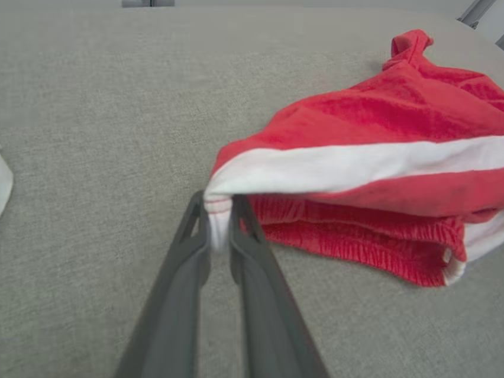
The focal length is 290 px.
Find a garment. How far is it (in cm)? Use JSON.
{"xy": [402, 168], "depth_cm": 13.6}
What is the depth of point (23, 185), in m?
0.170
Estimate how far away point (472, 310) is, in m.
0.189
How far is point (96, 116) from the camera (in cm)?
20.7
